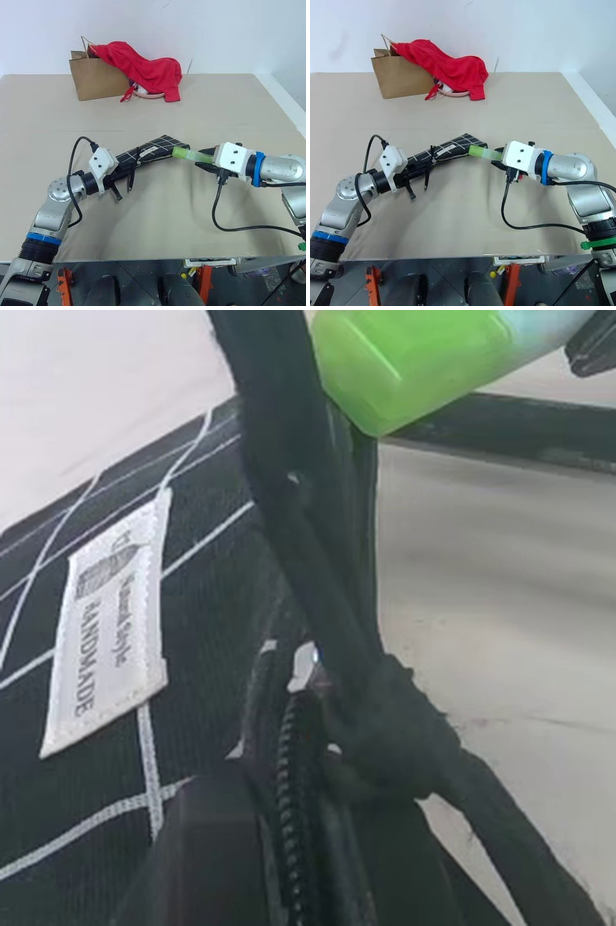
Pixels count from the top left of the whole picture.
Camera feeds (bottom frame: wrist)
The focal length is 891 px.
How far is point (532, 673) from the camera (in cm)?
19.6
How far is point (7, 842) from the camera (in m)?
0.138
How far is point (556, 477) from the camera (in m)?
0.270
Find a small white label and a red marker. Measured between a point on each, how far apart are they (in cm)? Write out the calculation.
Small white label: at (102, 621), depth: about 16.6 cm
Red marker: at (538, 437), depth: about 27.8 cm
Gap in the image plane: about 14.5 cm
Depth gap = 27.8 - 16.6 = 11.2 cm
Total distance = sqrt(gap in the image plane^2 + depth gap^2) = sqrt(14.5^2 + 11.2^2) = 18.3 cm
